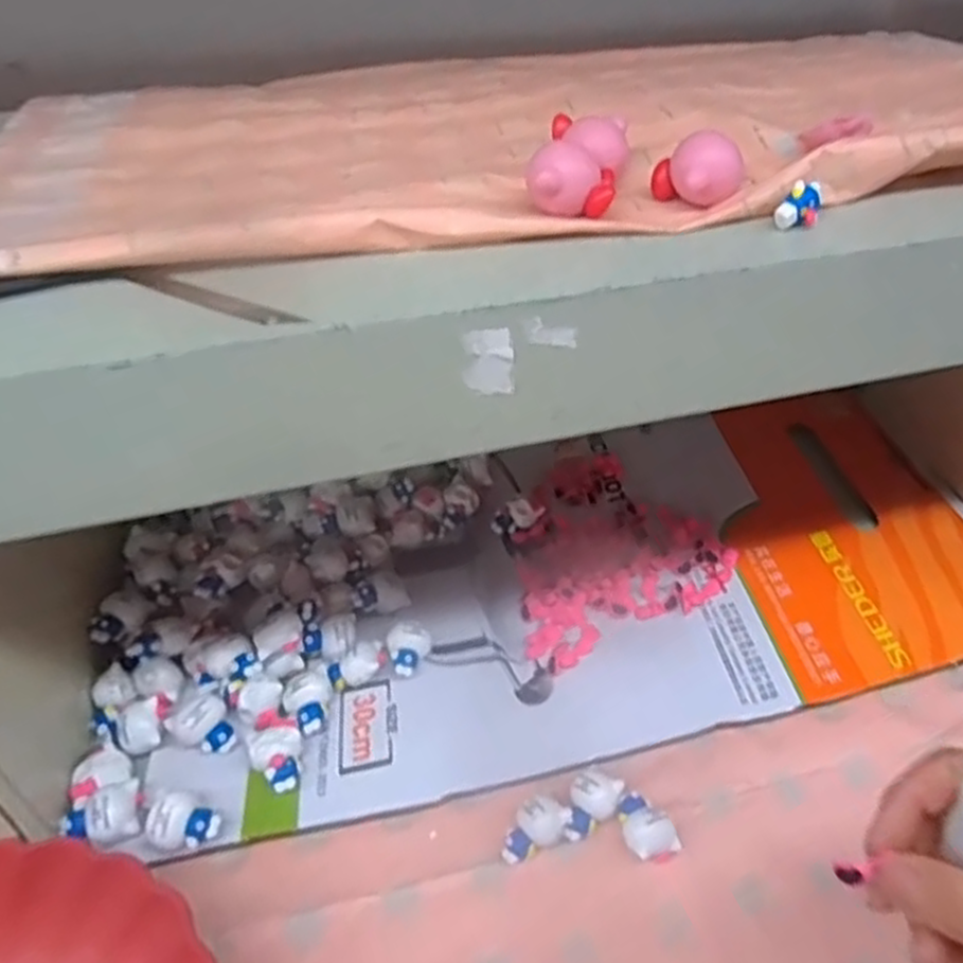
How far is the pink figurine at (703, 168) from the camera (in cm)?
32.3
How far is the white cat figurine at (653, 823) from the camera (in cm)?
38.9
